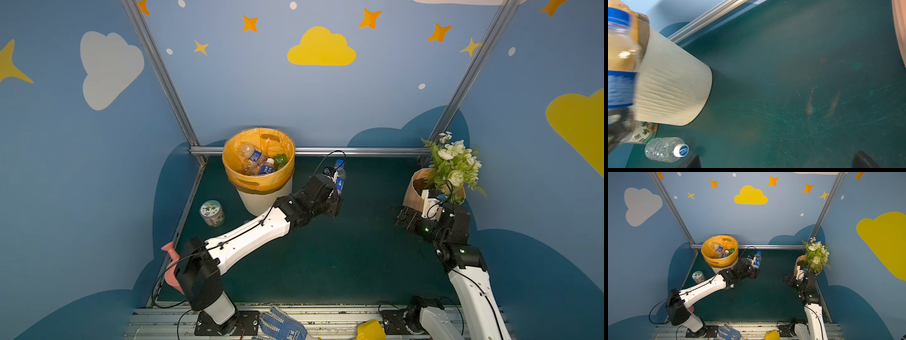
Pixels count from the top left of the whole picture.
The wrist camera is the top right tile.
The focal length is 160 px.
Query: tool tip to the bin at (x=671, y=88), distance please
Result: Roughly 16.7 inches.
